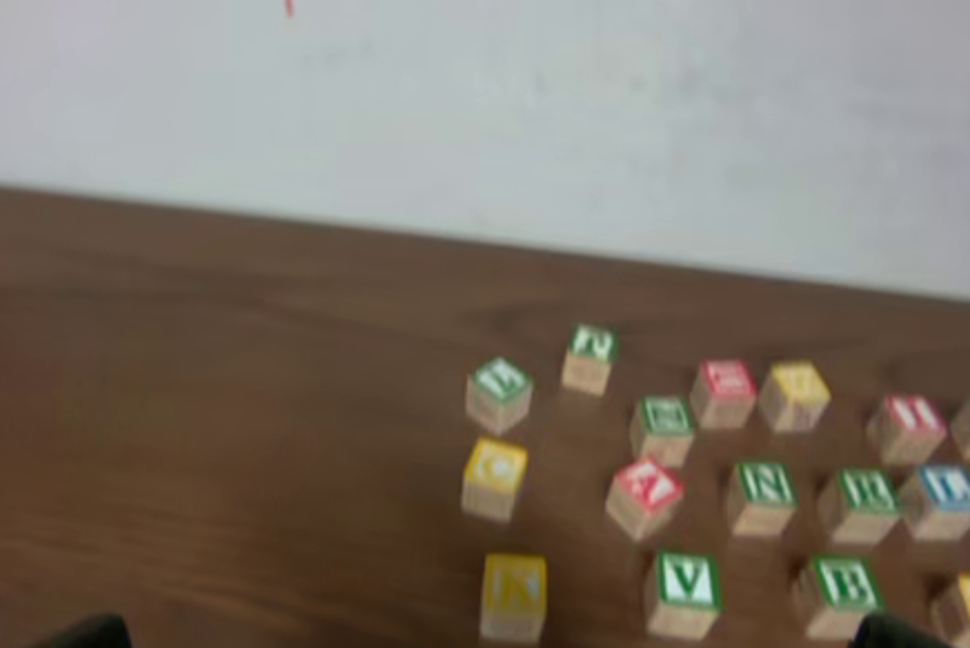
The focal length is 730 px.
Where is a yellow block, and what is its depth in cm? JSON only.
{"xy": [515, 571], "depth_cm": 35.7}
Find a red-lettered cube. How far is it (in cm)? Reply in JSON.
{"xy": [644, 497], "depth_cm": 39.3}
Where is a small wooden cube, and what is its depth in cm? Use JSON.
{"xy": [684, 580], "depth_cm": 36.0}
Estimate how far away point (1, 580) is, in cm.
36.7
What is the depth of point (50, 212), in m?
0.589
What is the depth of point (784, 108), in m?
0.501
